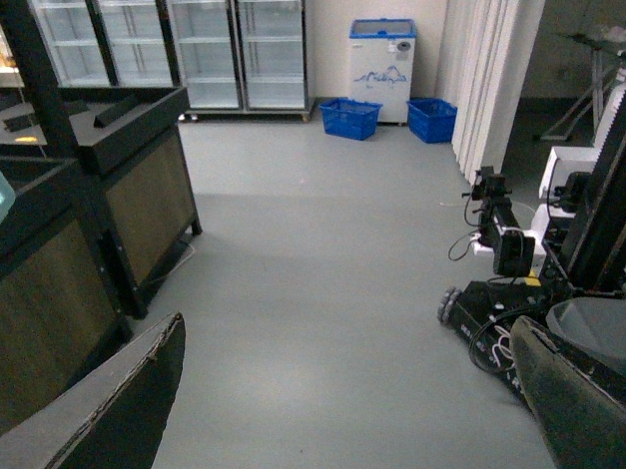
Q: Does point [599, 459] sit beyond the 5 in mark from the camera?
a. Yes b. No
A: b
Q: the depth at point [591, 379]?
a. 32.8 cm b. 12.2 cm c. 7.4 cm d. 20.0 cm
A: c
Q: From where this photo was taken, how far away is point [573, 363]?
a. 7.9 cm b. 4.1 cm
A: a
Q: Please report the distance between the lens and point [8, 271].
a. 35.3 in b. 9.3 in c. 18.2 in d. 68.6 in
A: a
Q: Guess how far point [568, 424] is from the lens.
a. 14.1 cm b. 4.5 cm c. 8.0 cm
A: c
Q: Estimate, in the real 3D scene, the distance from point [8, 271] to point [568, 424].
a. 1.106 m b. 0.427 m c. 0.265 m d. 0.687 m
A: a
